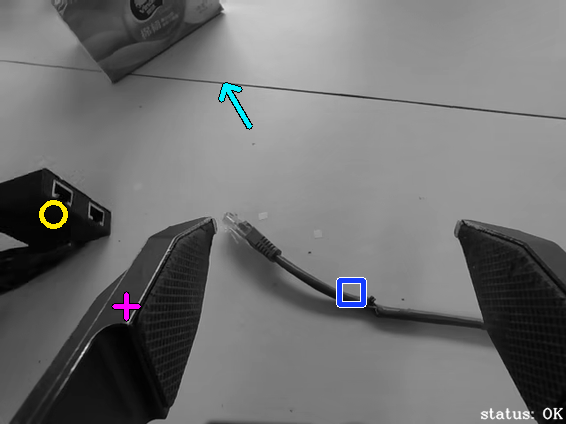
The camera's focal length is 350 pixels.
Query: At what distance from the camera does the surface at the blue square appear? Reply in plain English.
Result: Around 17.3 cm.
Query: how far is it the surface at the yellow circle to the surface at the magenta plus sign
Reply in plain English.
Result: About 16.3 cm, straight-line.
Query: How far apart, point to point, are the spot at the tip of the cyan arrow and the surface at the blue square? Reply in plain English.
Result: Close to 18.7 cm.
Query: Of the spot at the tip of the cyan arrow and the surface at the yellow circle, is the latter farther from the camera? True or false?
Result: false
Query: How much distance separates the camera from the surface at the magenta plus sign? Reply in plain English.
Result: The camera is 6.0 cm from the surface at the magenta plus sign.
